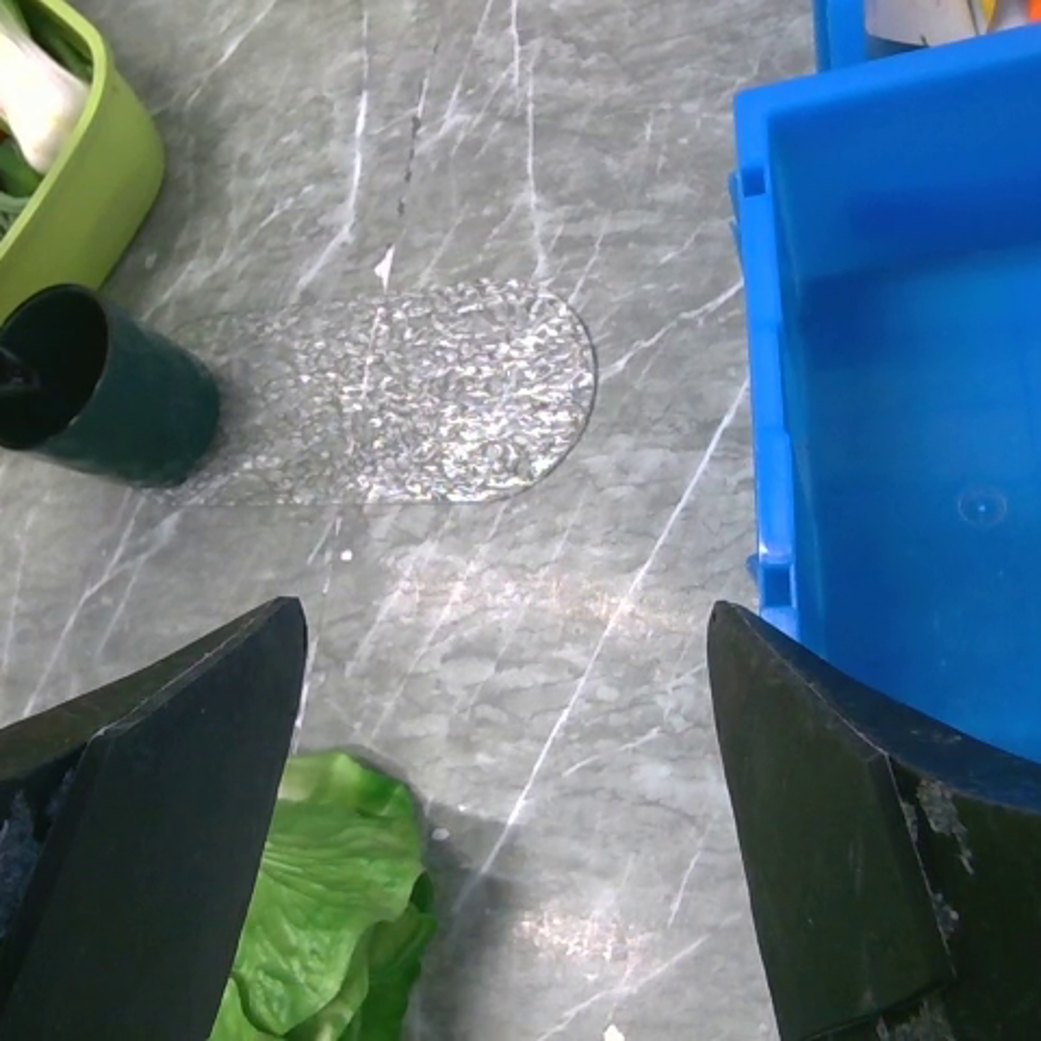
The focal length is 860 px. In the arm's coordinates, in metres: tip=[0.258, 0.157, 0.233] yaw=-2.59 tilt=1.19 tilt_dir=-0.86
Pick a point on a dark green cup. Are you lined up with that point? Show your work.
Dark green cup: pixel (122, 406)
Going straight down, the gripper lands at: (729, 703)
Error right in the image ≈ -0.267 m
Error up in the image ≈ 0.142 m
Image right, in the arm's axes = (cos(yaw), sin(yaw)) = (cos(-2.59), sin(-2.59)) = (-0.852, -0.524)
Image up, in the arm's axes = (-sin(yaw), cos(yaw)) = (0.524, -0.852)
Move = error right × image right + error up × image up = -0.267 × (-0.852, -0.524) + 0.142 × (0.524, -0.852) = (0.302, 0.019) m
New position = tip + move = (0.258, 0.157) + (0.302, 0.019) = (0.560, 0.176) m
Length of the move = √(0.302² + 0.019²) = 0.303 m
Lined up (within 0.02 m)? 0.303 ≥ 0.02, so no
